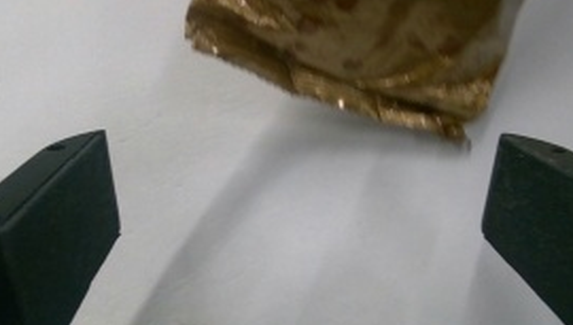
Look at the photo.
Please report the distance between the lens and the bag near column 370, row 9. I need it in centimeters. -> Roughly 11.6 centimeters.
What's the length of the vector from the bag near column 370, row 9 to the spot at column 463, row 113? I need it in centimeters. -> Roughly 4.7 centimeters.
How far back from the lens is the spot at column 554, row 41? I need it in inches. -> Maybe 6.8 inches.
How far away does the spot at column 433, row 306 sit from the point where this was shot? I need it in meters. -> Depth: 0.119 meters.
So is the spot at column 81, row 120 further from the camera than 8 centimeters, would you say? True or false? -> true
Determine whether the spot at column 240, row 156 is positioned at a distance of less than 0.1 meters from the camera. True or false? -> false
